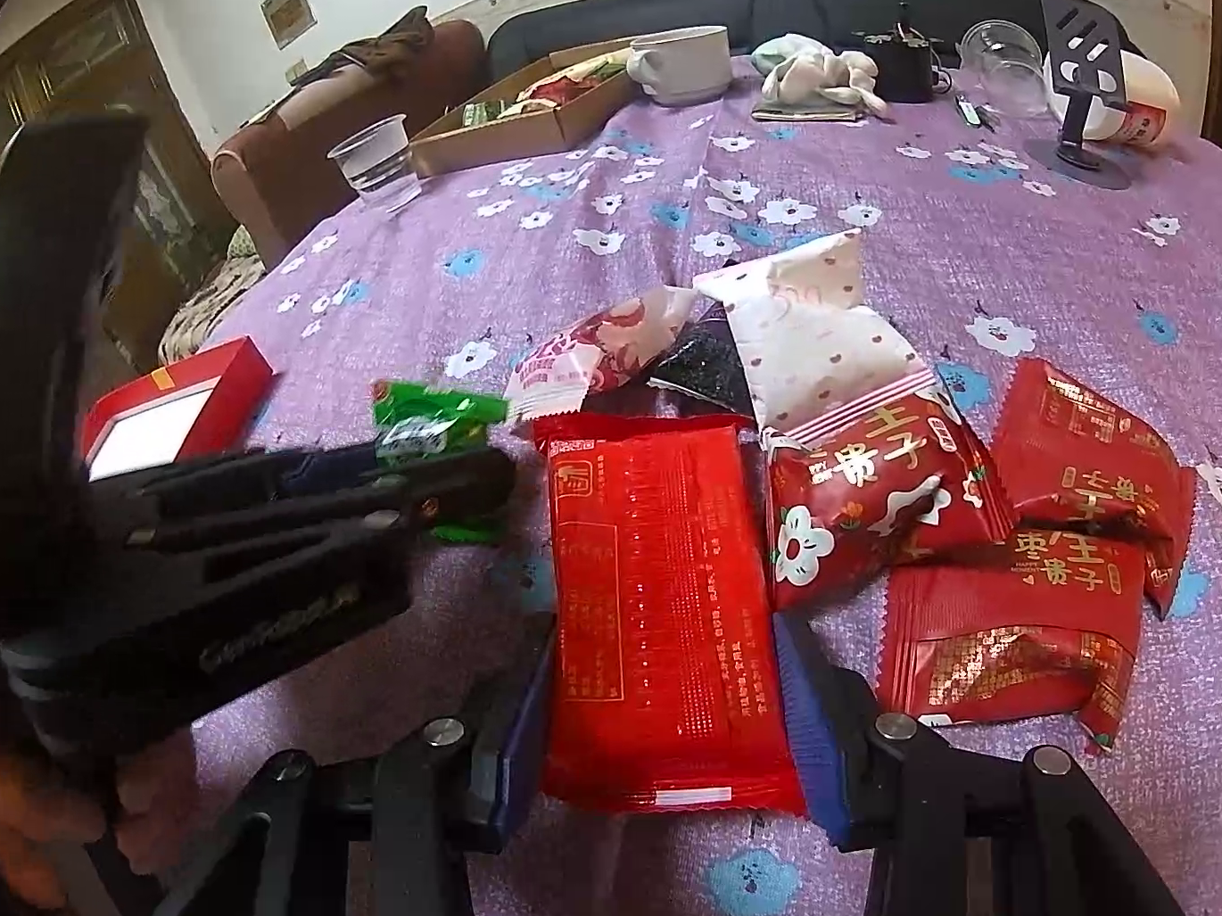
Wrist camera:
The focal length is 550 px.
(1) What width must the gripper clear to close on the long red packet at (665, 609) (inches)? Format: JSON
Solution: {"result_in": 1.8}
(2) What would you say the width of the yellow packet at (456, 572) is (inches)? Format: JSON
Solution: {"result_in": null}
